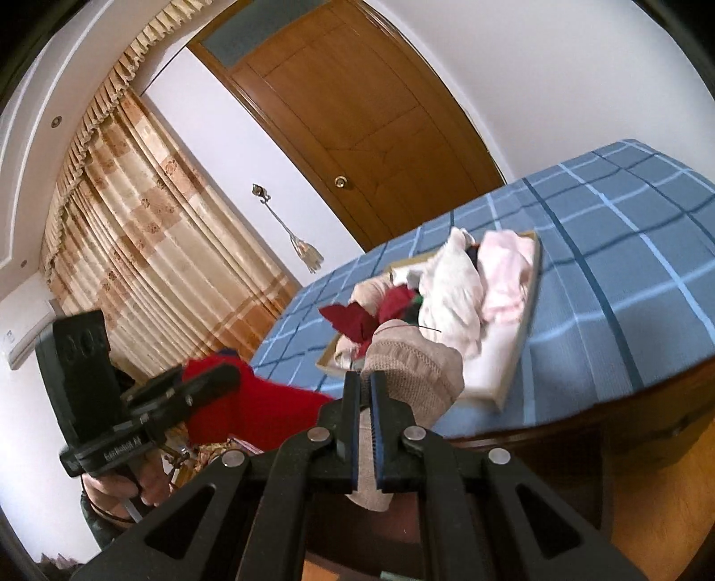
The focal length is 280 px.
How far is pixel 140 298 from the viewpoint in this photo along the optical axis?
4.934ft

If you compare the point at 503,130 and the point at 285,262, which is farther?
the point at 285,262

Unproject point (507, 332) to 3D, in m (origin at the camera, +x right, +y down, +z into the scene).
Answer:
(0.161, 0.027, 0.269)

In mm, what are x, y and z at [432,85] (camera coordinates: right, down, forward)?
(373, -1146, 1034)

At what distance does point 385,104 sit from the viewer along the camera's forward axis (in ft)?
3.624

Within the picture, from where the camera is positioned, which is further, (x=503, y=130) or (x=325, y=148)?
(x=325, y=148)

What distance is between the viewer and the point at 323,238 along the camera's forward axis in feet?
4.881

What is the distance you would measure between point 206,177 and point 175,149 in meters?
0.278

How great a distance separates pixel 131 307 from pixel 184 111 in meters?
1.430

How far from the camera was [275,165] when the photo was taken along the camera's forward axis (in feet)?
4.170

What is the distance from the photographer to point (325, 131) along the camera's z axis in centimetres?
118.3

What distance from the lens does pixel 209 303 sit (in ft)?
5.093

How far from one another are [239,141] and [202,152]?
0.826 ft

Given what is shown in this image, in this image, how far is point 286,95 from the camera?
1067 mm

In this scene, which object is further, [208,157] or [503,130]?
[208,157]

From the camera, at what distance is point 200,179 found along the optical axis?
120.7 cm

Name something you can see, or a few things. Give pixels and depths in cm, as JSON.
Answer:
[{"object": "red garment", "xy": [264, 402], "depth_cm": 16.8}, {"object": "tray", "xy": [514, 358], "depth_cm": 22.5}, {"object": "beige knit garment", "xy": [416, 371], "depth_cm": 12.6}, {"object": "curtain", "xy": [157, 268], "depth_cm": 141.9}]

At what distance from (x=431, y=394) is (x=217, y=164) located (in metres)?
1.634
